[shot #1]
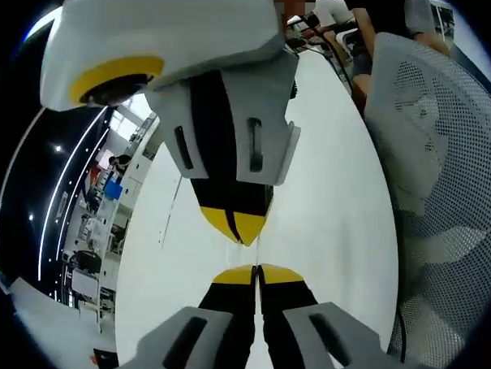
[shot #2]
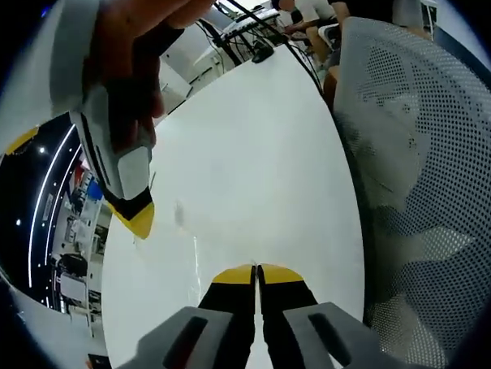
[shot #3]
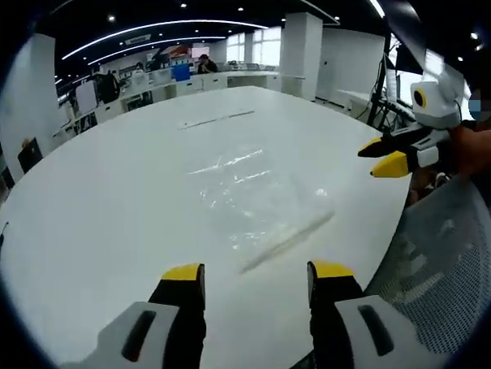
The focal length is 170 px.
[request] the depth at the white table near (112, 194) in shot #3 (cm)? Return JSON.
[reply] {"result_cm": 28.1}
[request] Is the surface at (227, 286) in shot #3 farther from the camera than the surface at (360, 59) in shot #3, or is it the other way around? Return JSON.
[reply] {"result": "surface at (360, 59) in shot #3"}
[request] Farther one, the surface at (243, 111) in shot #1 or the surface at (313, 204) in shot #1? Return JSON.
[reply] {"result": "surface at (313, 204) in shot #1"}
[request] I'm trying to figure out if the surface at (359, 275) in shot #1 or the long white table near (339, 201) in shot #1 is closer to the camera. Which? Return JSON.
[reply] {"result": "surface at (359, 275) in shot #1"}
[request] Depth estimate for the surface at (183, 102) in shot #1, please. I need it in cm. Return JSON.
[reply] {"result_cm": 7.6}
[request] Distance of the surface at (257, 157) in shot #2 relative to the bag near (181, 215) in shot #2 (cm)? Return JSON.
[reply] {"result_cm": 21.5}
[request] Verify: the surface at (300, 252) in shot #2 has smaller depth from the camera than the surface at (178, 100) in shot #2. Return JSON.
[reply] {"result": true}
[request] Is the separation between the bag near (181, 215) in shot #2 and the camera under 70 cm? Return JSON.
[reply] {"result": true}
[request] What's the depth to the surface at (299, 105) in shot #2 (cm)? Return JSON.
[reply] {"result_cm": 30.1}
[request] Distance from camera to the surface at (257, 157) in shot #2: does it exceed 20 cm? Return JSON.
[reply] {"result": true}
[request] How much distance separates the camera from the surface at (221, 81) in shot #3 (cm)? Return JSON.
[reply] {"result_cm": 215.1}
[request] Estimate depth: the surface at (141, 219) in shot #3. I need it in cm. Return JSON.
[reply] {"result_cm": 23.7}
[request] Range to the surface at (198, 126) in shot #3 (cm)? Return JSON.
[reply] {"result_cm": 51.7}
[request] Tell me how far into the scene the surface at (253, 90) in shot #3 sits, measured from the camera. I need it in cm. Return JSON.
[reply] {"result_cm": 104.0}
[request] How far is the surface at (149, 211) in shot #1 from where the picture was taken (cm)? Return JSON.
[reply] {"result_cm": 72.0}
